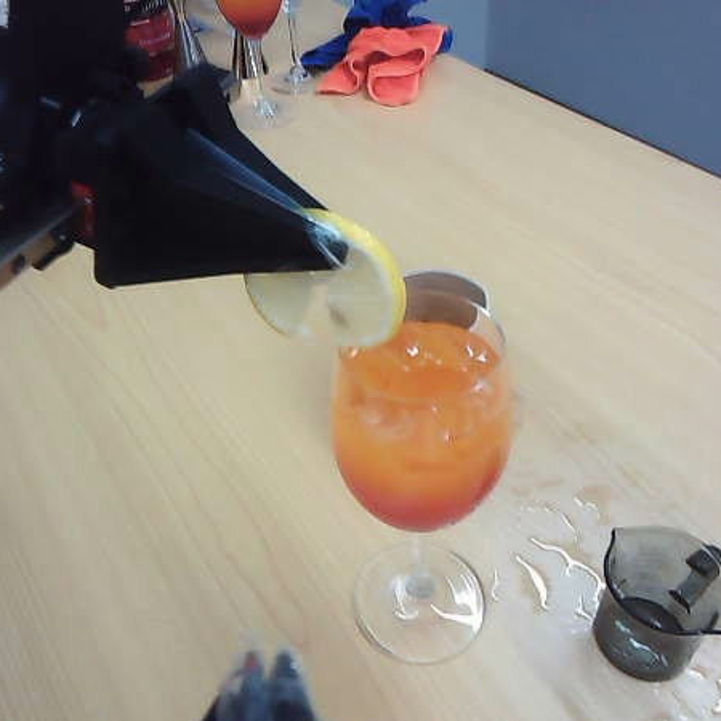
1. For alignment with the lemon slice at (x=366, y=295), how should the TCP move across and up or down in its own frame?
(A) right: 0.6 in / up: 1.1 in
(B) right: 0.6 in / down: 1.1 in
B
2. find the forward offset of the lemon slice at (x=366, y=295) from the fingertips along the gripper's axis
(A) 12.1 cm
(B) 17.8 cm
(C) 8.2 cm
B
